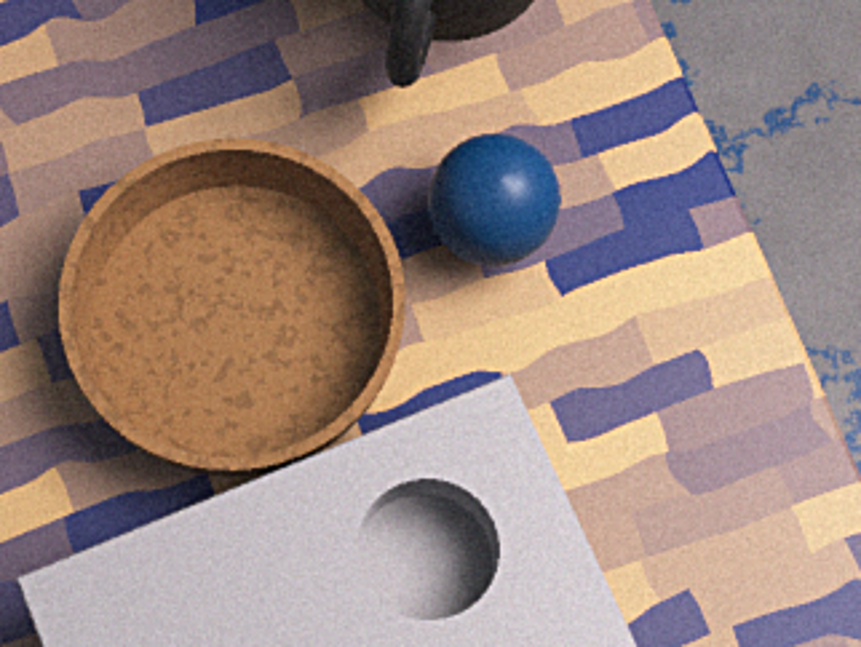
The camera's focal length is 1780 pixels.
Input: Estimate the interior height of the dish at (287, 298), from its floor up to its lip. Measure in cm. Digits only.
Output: 2
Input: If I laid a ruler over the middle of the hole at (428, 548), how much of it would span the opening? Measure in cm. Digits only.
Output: 4
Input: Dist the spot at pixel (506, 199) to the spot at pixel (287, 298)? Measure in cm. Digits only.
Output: 8
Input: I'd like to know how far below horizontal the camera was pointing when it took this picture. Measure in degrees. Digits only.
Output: 73
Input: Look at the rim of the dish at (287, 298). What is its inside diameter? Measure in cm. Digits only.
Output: 9
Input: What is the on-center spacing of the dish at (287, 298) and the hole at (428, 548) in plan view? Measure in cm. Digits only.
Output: 9
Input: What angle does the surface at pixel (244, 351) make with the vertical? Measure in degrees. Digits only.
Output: 90
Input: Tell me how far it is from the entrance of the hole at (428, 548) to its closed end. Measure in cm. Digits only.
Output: 2
